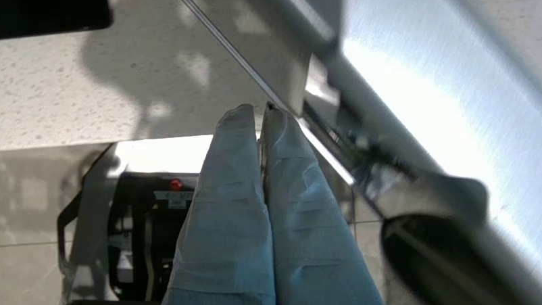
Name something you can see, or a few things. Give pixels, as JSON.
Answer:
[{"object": "brushed handle band", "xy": [454, 123]}]

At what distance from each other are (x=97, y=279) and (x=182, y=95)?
0.816 metres

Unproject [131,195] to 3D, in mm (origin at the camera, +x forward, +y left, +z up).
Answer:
(1002, 331, -102)

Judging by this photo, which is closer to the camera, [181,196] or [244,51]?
[244,51]

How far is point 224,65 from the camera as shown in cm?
35.8

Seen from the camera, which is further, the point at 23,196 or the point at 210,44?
the point at 23,196

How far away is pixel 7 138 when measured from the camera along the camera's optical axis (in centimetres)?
35.3

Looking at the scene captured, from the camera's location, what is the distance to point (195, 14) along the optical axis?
35.0 centimetres

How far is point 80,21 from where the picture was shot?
1.121 feet

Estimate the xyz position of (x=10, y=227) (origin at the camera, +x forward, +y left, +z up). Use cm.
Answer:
(122.2, 78.1, -22.7)

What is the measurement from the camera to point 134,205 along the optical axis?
3.312ft

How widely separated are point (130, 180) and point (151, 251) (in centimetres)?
18.0

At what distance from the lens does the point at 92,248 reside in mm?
1003

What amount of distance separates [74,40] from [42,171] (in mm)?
1013

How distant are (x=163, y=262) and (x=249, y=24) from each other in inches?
31.45

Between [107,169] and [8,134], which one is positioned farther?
[107,169]

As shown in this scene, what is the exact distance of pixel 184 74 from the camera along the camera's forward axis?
1.169 ft

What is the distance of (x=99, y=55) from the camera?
1.145 ft
